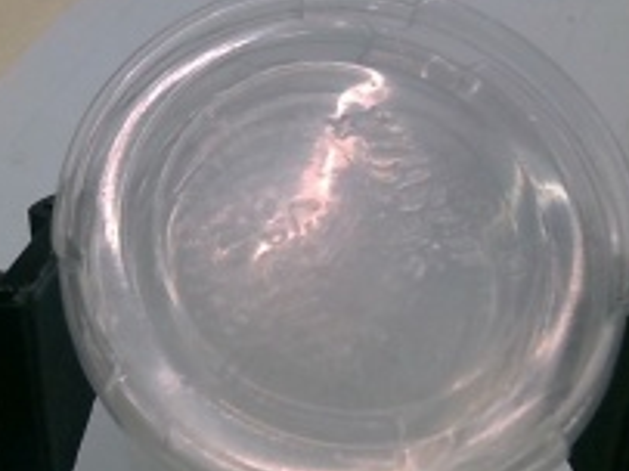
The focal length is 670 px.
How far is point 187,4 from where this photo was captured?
298 mm

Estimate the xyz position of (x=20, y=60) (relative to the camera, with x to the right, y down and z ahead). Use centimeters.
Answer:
(-12.8, -7.6, 27.9)

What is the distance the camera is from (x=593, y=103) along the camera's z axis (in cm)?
28.0

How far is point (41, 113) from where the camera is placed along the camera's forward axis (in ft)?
0.885

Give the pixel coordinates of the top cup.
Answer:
[345,227]

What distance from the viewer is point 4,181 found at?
10.07 inches

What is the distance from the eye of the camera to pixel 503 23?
0.998 ft

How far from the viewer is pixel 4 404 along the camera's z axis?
77 mm

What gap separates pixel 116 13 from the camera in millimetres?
293

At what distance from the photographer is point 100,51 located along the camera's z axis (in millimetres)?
284
